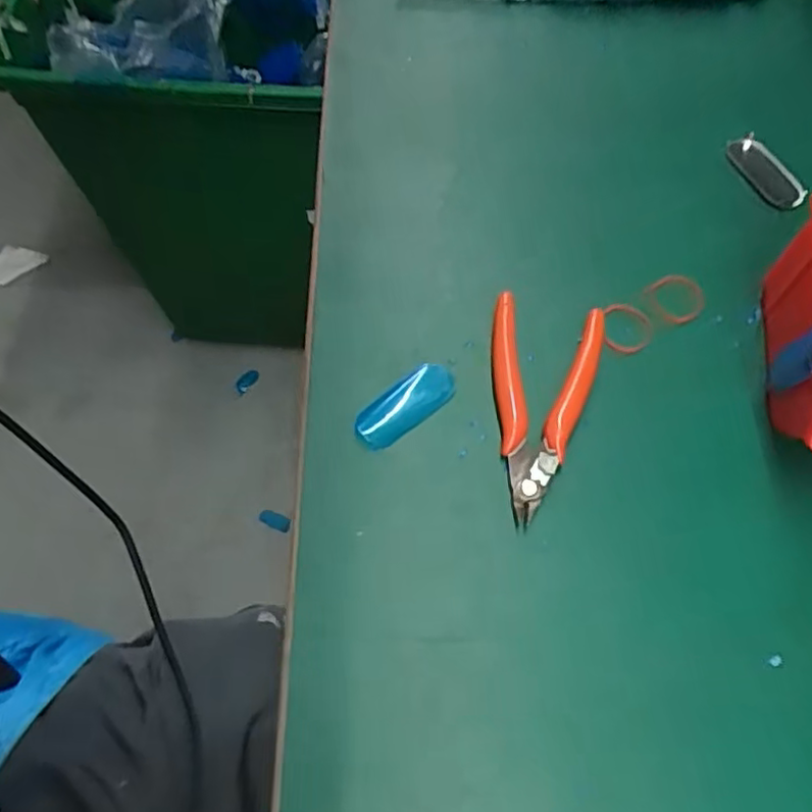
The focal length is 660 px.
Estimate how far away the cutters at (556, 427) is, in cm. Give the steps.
Edge pixels: (502, 292), (525, 527)
Actual size ≈ 12.0 cm
Apparent size = √((525 − 502)² + (527 − 292)²) = 236 px
Depth = focal length × actual size ÷ apparent size = 660 × 12.0 ÷ 236 = 33.6 cm
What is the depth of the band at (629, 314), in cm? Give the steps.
Edge pixels: (627, 303), (627, 355)
Actual size ≈ 2.8 cm
Apparent size = 355 − 303 = 52 px
Depth = focal length × actual size ÷ apparent size = 660 × 2.8 ÷ 52 = 35.5 cm
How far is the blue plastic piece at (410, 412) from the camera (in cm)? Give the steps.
Edge pixels: (358, 439), (450, 372)
Actual size ≈ 5.8 cm
Apparent size = √((450 − 358)² + (439 − 372)²) = 114 px
Depth = focal length × actual size ÷ apparent size = 660 × 5.8 ÷ 114 = 33.6 cm
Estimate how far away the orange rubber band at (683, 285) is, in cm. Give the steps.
Edge pixels: (643, 294), (703, 294)
Actual size ≈ 3.4 cm
Apparent size = 703 − 643 = 60 px
Depth = focal length × actual size ÷ apparent size = 660 × 3.4 ÷ 60 = 37.4 cm
